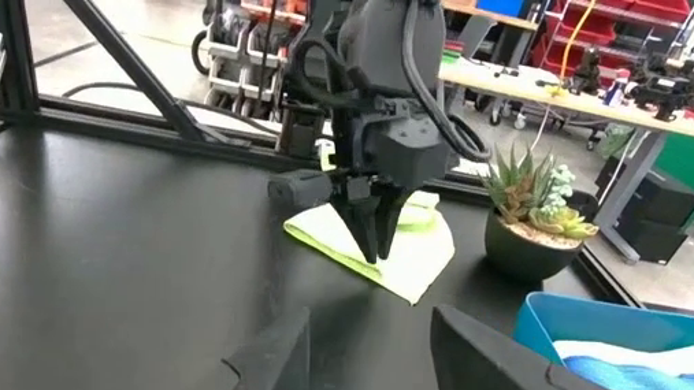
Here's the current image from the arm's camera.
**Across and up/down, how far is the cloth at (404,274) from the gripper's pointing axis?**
The gripper should go 0.067 metres right and 0.126 metres down.

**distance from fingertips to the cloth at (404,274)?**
0.345 metres away.

